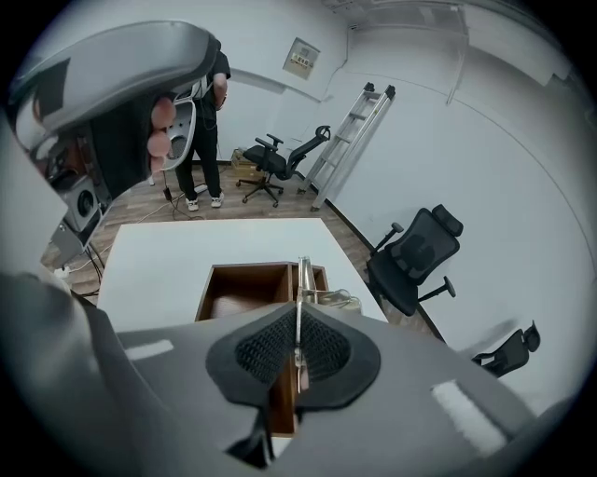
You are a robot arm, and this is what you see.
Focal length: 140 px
The range from the camera to the point at x=314, y=338 is 0.08 m.
The distance between the lens and the point at x=337, y=346 is 0.06 m.
